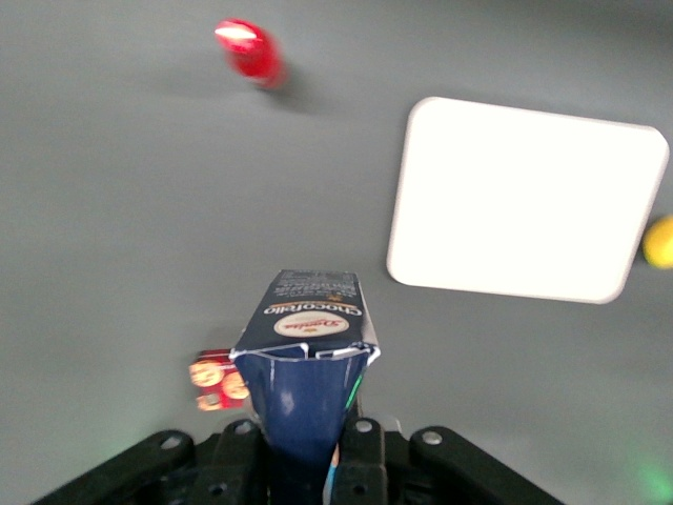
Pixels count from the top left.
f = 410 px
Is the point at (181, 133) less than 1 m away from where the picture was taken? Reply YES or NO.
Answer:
YES.
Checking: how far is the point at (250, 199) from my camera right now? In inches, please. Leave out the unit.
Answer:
20.3
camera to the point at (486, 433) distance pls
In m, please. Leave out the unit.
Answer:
0.637
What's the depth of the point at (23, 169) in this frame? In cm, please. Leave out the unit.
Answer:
49.4
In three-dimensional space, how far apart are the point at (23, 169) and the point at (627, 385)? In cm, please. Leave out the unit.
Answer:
89.5
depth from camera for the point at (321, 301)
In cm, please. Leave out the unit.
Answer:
13.4
